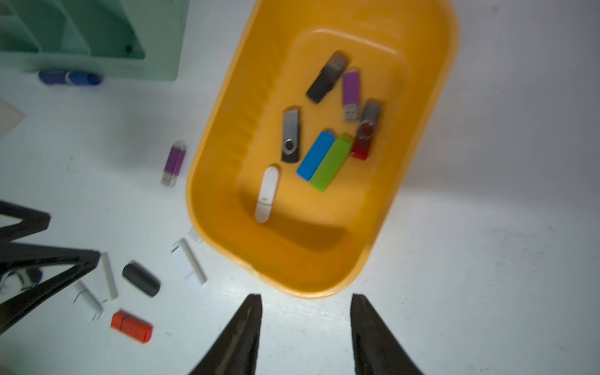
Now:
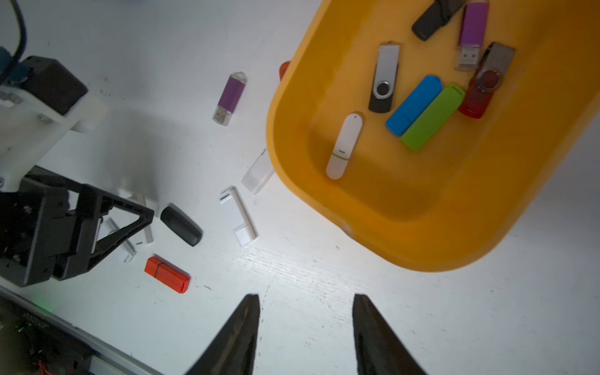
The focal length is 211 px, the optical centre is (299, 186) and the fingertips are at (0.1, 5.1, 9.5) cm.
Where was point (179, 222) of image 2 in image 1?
[139, 277]
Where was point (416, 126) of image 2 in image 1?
[319, 171]
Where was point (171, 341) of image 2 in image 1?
out of view
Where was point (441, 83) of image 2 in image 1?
[333, 135]
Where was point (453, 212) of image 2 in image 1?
[355, 238]
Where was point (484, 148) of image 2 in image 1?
[373, 182]
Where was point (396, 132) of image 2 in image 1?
[305, 177]
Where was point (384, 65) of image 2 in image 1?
[288, 126]
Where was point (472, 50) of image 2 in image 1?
[352, 108]
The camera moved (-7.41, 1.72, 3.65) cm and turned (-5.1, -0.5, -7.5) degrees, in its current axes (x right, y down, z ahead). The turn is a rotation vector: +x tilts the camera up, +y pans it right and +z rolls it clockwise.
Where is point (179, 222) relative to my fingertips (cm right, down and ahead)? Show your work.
Match in image 1: (139, 277)
Lens distortion: small
Without the rotation = (139, 277) rotated by (5.1, 0.5, 7.5) degrees = (138, 235)
Disparity in x = 138 - 179 = -41 px
Pixels from centre = 138 - 299 = -161 px
Depth = (focal length · move right - pixels from centre · move ahead) / disparity = (211 · (-7.41) - (-161) · 3.65) / (-41) = (-1563.51 - (-587.65)) / (-41) = -975.86 / (-41) = 23.8 cm
Right of the camera ≈ -13.6 cm
Down from the camera ≈ 3.8 cm
Offset = (right, down, depth) - fingertips = (-13.6, 3.8, 23.8) - (0.1, 5.1, 9.5) = (-13.7, -1.3, 14.3) cm
Between the fingers? no
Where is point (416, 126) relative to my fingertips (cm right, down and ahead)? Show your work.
Match in image 1: (319, 171)
Lens distortion: small
Without the rotation = (319, 171) rotated by (5.1, 0.5, 7.5) degrees = (324, 155)
Disparity in x = 324 - 416 = -92 px
Pixels from centre = 324 - 299 = 25 px
Depth = (focal length · move right - pixels from centre · move ahead) / disparity = (211 · (-7.41) - 25 · 3.65) / (-92) = (-1563.51 - 91.25) / (-92) = -1654.76 / (-92) = 18.0 cm
Right of the camera ≈ 10.1 cm
Down from the camera ≈ -4.8 cm
Offset = (right, down, depth) - fingertips = (10.1, -4.8, 18.0) - (0.1, 5.1, 9.5) = (10.0, -9.9, 8.5) cm
Between the fingers? no
